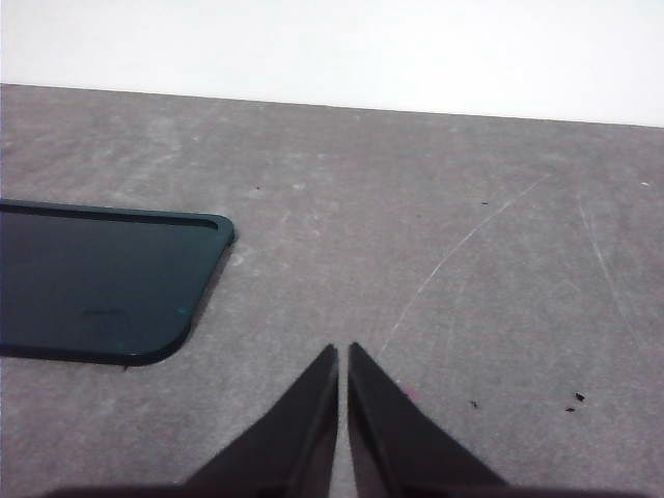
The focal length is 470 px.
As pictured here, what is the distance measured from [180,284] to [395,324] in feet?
0.487

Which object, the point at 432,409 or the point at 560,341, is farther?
the point at 560,341

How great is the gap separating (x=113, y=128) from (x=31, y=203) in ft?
0.643

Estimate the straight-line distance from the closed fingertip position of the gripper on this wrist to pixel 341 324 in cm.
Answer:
17.6

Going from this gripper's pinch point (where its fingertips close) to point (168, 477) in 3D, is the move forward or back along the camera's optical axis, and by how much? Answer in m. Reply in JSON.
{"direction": "forward", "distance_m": 0.088}

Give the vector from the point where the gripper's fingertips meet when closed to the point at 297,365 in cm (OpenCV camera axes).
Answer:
(-2.6, 3.8, 14.5)

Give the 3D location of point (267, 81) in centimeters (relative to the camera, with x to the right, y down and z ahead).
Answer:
(-10.4, -23.6, 66.6)

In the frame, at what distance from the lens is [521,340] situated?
11.57 inches

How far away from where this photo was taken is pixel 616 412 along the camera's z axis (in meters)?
0.252

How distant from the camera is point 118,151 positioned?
1.661 ft

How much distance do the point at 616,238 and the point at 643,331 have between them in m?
0.121

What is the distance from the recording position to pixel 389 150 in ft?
1.798

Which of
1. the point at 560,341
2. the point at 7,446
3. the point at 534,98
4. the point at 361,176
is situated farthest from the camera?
the point at 534,98

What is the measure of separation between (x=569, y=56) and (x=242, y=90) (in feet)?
1.466

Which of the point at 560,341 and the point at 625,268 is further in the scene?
the point at 625,268

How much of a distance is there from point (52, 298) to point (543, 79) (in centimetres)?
62.6

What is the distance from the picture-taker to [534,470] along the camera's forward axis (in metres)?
0.222

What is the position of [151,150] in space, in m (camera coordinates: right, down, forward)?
(-0.206, -0.106, 0.513)

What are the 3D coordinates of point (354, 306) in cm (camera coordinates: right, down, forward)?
(0.9, 4.0, 31.4)

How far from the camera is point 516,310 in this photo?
1.044 ft

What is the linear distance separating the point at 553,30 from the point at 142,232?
0.559 m

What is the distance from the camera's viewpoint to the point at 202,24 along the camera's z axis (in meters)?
0.632

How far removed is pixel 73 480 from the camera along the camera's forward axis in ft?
0.682

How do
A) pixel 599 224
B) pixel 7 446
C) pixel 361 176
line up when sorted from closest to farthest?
1. pixel 7 446
2. pixel 599 224
3. pixel 361 176

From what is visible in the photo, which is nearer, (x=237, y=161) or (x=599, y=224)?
(x=599, y=224)

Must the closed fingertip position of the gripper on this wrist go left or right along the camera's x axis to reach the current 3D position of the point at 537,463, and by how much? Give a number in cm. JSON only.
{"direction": "right", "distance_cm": 9.3}

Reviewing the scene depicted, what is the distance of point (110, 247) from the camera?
35.5cm
